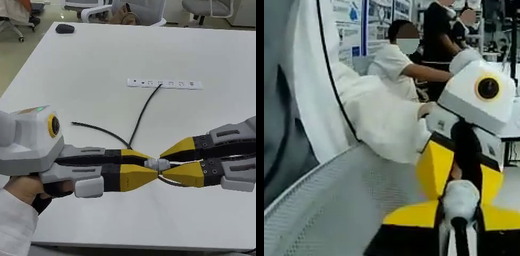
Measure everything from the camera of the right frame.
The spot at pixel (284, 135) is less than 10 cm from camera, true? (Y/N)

N

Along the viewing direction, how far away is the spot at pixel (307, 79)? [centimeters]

about 26.9 cm

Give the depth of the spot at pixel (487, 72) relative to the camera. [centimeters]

about 21.8 cm

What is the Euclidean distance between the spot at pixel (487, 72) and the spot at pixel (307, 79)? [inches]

about 8.2 in

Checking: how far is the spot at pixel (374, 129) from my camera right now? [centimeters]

about 31.0 cm

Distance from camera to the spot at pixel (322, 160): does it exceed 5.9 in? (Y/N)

Y

